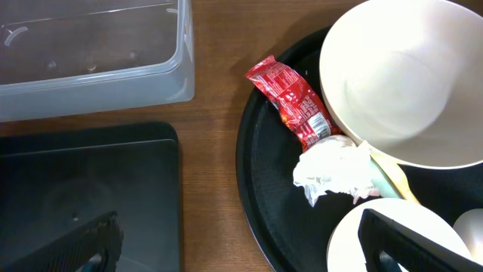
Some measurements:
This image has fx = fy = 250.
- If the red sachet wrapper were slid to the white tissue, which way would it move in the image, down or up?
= down
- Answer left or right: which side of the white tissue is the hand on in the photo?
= left
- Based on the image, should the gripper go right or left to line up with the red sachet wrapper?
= right
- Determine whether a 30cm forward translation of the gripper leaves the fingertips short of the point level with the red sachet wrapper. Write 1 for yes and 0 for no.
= 0
